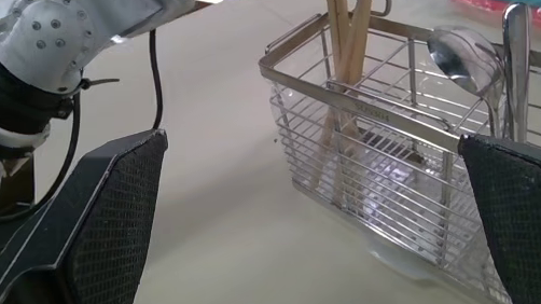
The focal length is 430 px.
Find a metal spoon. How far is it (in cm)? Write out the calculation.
Location: (461, 52)
Endpoints: (461, 88), (499, 58)
Size in pixels = sqrt((499 - 461)^2 + (88 - 58)^2) = 48 px
Physical size: about 2.3 cm
Distance = focal length * physical size / size in pixels = 430 * 2.3 / 48 = 20.6 cm
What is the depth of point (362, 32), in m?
0.299
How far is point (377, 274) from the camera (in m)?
0.298
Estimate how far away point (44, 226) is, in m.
0.062
